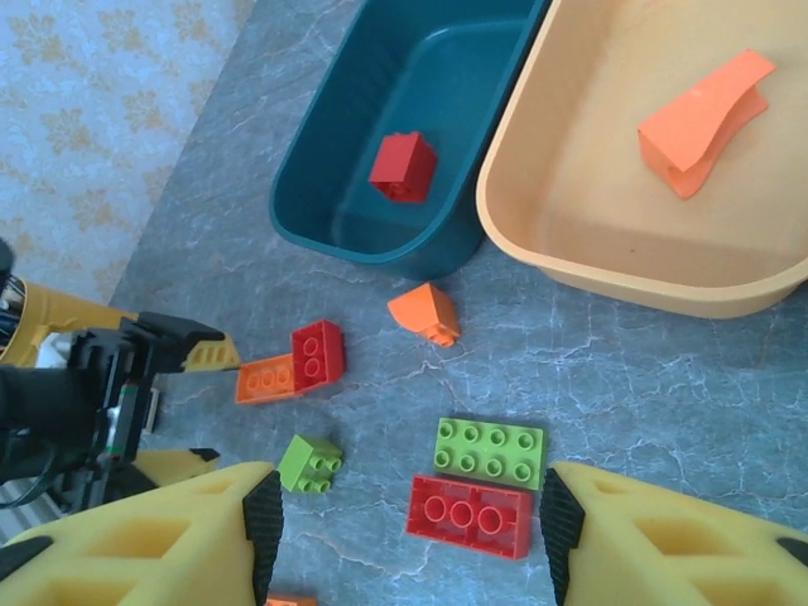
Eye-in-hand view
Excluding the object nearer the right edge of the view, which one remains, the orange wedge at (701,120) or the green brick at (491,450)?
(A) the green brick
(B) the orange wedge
(A)
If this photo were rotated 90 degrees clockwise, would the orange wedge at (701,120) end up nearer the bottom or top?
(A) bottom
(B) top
(A)
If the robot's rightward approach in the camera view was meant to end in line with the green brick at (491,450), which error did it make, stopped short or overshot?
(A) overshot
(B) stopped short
(B)
